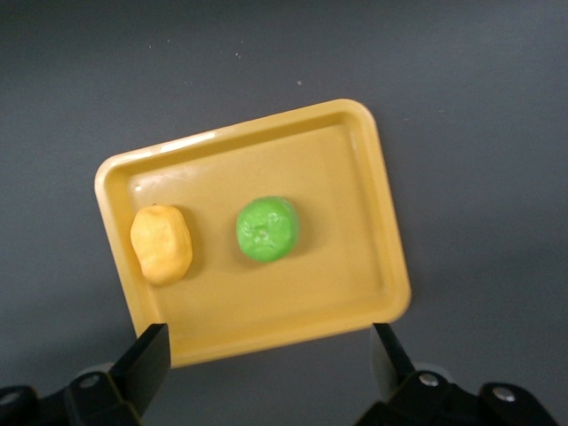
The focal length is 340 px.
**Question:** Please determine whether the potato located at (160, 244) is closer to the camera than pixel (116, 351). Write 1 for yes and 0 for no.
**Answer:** 1

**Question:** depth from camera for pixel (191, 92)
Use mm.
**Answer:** 405

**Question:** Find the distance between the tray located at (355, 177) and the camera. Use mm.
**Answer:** 407

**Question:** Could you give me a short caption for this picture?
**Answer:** A robot gripper hovers near a yellow tray holding two toy-like pieces of produce on a dark surface.

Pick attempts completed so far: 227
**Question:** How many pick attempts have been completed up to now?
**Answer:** So far, 227 pick attempts have been completed.

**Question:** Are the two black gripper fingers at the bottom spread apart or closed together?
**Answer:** They are spread apart, with a wide gap between them.

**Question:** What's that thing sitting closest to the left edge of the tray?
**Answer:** It's a lumpy yellow-orange object that looks like a toy potato or mango.

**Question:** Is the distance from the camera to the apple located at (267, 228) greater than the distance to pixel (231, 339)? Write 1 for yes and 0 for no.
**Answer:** 0

